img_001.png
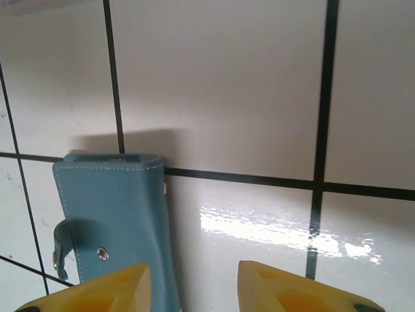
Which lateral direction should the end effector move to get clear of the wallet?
right
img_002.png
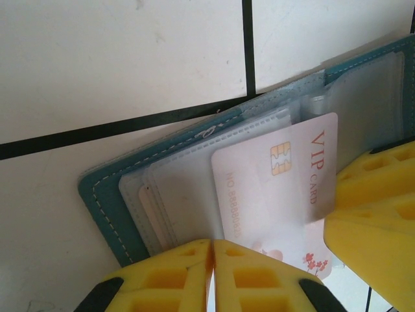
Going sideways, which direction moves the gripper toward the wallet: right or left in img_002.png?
right
